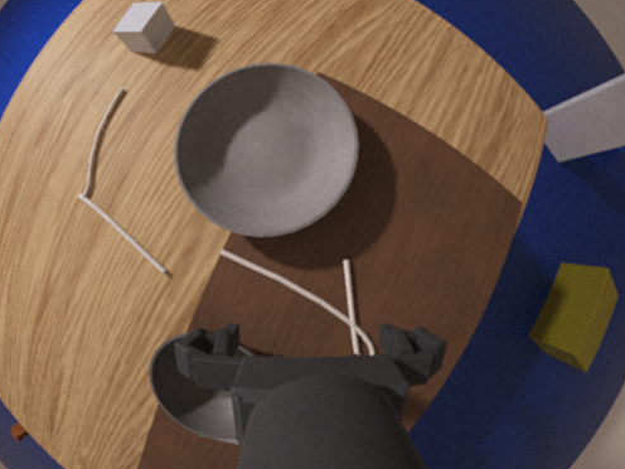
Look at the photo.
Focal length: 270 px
* **viewer distance to the cube @ x=145, y=27:** 19.0 centimeters.
* **the bowl @ x=266, y=149 range from camera:** 24.3 centimeters.
* **viewer distance to the spot at x=96, y=3:** 22.0 centimeters.
* **range to the spot at x=289, y=193:** 24.4 centimeters.
* **the bowl @ x=266, y=149 ↔ the cube @ x=145, y=27 distance:** 20.8 centimeters.
* **depth reading for the spot at x=290, y=43:** 24.9 centimeters.
